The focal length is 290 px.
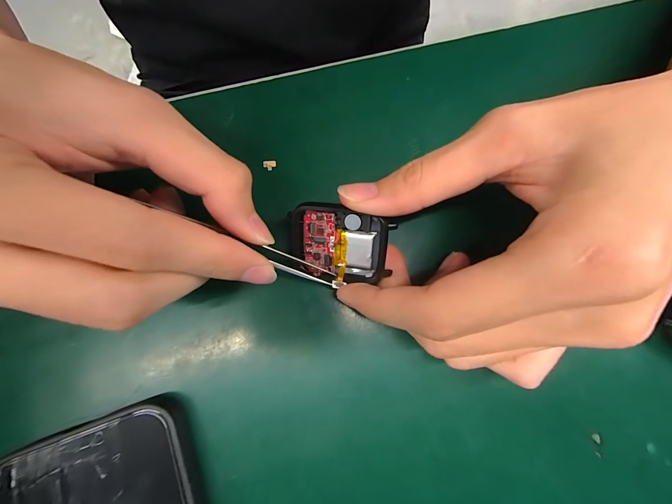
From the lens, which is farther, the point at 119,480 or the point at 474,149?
the point at 119,480

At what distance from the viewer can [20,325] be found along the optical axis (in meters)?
0.159

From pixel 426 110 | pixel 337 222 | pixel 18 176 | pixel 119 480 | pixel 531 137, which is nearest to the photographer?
pixel 18 176

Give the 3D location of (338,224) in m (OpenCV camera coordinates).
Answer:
(0.001, -0.012, 0.126)

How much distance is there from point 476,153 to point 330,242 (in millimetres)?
68

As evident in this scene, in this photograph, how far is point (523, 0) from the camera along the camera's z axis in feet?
3.551

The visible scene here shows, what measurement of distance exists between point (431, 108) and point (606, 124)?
0.293ft

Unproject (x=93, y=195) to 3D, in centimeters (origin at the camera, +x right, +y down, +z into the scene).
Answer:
(-6.9, -1.6, 8.2)

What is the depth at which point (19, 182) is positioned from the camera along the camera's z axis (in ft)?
0.234

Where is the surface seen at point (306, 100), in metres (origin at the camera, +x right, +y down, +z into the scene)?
(-0.017, -0.086, 0.164)

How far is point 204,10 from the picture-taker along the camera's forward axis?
0.819ft

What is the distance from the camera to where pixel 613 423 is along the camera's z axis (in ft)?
0.448

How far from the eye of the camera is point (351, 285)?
127 millimetres

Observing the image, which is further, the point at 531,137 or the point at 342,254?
the point at 342,254

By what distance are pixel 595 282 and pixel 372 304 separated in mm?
67

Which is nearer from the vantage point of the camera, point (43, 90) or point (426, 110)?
point (43, 90)

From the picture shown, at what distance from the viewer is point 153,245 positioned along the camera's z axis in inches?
3.37

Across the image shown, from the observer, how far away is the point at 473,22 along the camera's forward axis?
1.097 m

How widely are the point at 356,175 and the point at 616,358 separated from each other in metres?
0.161

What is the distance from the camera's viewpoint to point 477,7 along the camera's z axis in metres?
1.088

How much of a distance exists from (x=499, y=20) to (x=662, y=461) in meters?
1.459

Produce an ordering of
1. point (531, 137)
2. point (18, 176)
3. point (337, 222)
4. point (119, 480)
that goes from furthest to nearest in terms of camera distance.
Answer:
point (119, 480), point (337, 222), point (531, 137), point (18, 176)
